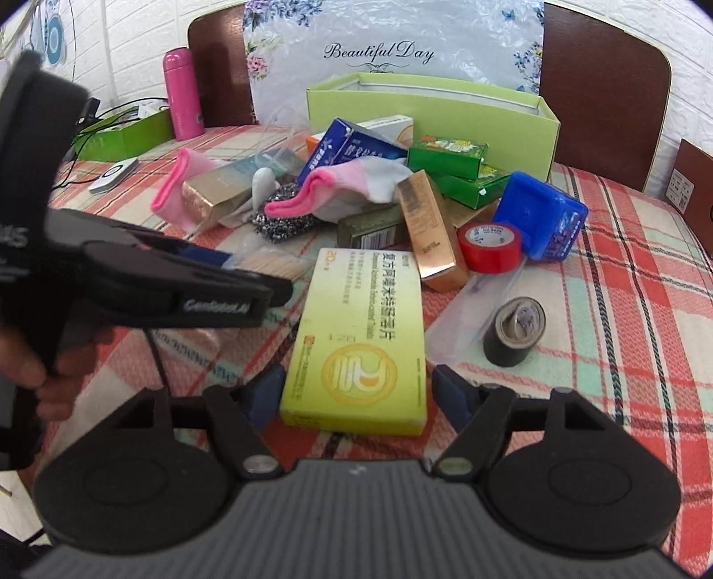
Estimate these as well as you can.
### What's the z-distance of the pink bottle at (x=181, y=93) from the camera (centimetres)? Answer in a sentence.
The pink bottle at (x=181, y=93) has a depth from the camera of 49.0 centimetres.

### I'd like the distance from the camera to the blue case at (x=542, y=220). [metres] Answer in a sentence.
The blue case at (x=542, y=220) is at a depth of 0.212 metres.

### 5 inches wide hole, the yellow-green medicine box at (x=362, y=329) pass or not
yes

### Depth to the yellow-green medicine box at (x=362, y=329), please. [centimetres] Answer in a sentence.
The z-distance from the camera to the yellow-green medicine box at (x=362, y=329) is 15.6 centimetres.

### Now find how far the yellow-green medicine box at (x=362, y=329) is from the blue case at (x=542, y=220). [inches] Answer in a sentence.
The distance separating the blue case at (x=542, y=220) and the yellow-green medicine box at (x=362, y=329) is roughly 6.3 inches.

